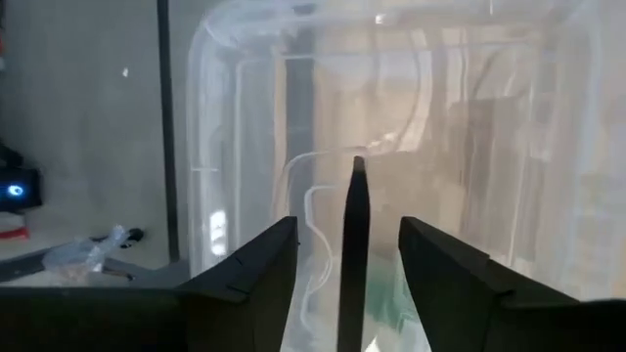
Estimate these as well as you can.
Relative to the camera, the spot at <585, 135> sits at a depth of 0.7 feet.
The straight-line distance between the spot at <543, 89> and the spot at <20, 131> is 9.0 feet.
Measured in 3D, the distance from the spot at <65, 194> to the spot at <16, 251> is 2.6 feet.
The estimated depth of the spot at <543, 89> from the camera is 0.8 feet.
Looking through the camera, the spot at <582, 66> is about 0.7 feet away.
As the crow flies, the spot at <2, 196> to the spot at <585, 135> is 8.6 feet.
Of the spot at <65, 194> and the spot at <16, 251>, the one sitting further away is the spot at <16, 251>.
